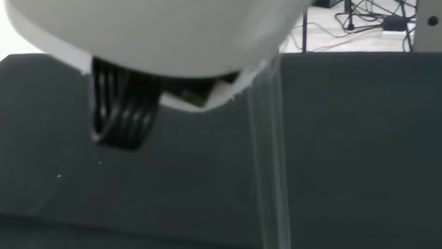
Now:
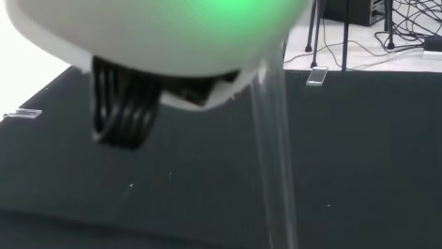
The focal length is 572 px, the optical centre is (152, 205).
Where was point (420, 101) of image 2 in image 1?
[348, 82]
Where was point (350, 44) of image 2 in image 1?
[310, 26]
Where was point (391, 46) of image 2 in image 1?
[351, 27]
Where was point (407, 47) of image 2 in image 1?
[367, 27]
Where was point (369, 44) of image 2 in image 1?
[329, 26]
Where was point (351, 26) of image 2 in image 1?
[311, 8]
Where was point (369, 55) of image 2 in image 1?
[329, 37]
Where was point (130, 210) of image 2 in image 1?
[55, 201]
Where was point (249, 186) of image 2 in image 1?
[174, 173]
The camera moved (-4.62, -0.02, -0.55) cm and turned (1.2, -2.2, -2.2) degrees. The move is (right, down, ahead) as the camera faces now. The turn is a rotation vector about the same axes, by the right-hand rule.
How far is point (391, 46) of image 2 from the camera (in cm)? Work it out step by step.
Same point in image 1: (351, 27)
Lens distortion: small
With the camera's turn undone = (351, 27) rotated by (-1.2, 2.2, 2.2) degrees = (381, 46)
Disparity in x = 381 − 391 = -10 px
Pixels from centre = 381 − 152 = 229 px
Depth = (focal length × move right − pixels from centre × move ahead) / disparity = (572 × (-4.62) − 229 × (-0.55)) / (-10) = (-2642.64 − (-125.95)) / (-10) = -2516.69 / (-10) = 251.7 cm
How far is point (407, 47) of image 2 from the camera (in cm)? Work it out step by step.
Same point in image 1: (367, 27)
Lens distortion: small
With the camera's turn undone = (367, 27) rotated by (-1.2, 2.2, 2.2) degrees = (398, 46)
Disparity in x = 398 − 407 = -9 px, too small to triangulate
Depth by eye ≈ 249.9 cm
